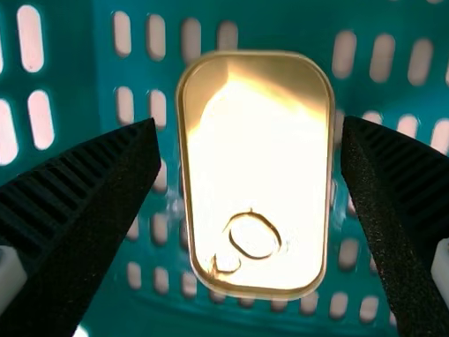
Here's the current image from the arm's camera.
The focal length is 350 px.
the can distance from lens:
134 millimeters.
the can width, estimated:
60 millimeters.
